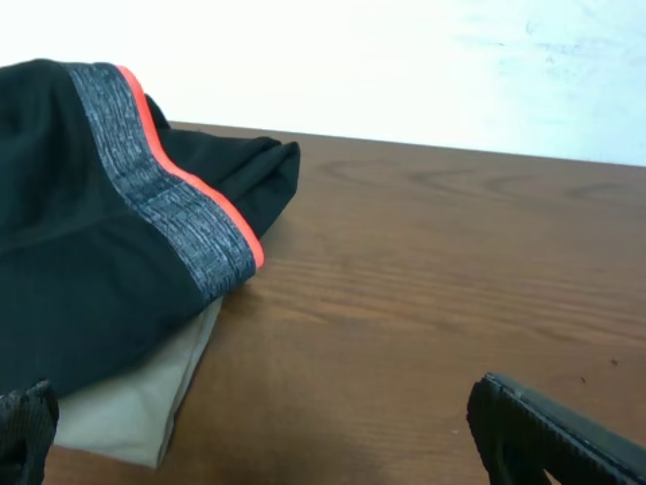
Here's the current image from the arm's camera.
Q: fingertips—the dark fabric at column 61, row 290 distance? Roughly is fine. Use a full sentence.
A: The distance separating the dark fabric at column 61, row 290 from the fingertips is 0.13 m.
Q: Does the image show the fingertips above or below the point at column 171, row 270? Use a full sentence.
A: The fingertips appear below the point at column 171, row 270 in the image.
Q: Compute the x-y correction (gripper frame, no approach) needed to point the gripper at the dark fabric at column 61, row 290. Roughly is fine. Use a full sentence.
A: The in-plane displacement from the gripper axis to the dark fabric at column 61, row 290 amounts to 0.09 m left and 0.03 m down.
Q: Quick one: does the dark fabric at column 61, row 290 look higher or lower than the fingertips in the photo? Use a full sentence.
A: In the photo, the dark fabric at column 61, row 290 appears higher than the fingertips.
